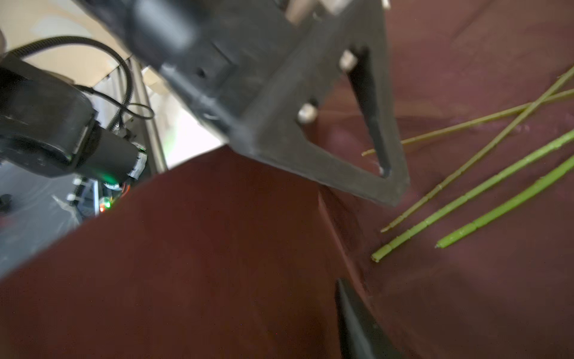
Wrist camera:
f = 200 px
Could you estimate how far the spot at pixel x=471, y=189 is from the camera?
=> ~16.6 cm
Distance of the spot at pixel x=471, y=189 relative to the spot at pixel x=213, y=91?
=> ~20.4 cm
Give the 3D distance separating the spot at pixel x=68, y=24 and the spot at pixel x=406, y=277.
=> ~67.7 cm
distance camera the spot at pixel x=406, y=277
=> ~15.9 cm
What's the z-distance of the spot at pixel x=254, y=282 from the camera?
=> ~7.5 cm
